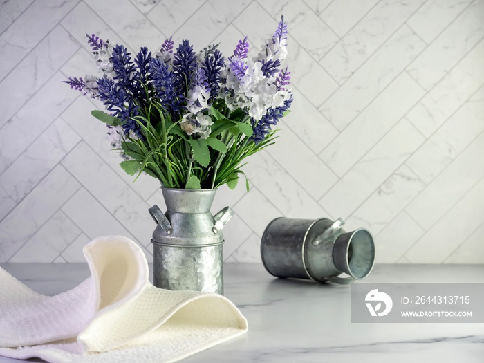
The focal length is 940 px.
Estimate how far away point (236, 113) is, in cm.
120.8
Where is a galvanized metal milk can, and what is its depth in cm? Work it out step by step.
Location: (316, 249)
Edges: (261, 244), (374, 256)
Size in the image = √((374 − 261)² + (256 − 244)²) = 114 px
Actual size ≈ 17.3 cm
Depth = focal length × actual size / size in the image = 940 × 17.3 / 114 = 142.6 cm
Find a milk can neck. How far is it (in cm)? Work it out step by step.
Location: (188, 200)
Edges: (164, 199), (213, 200)
Size in the image = √((213 − 164)² + (200 − 199)²) = 49 px
Actual size ≈ 6.2 cm
Depth = focal length × actual size / size in the image = 940 × 6.2 / 49 = 118.9 cm
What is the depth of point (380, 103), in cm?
163.7
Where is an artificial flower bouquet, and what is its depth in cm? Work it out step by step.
Location: (189, 106)
Edges: (92, 113), (289, 104)
Size in the image = √((289 − 92)² + (113 − 104)²) = 197 px
Actual size ≈ 24.7 cm
Depth = focal length × actual size / size in the image = 940 × 24.7 / 197 = 117.9 cm
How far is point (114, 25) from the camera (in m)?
1.61
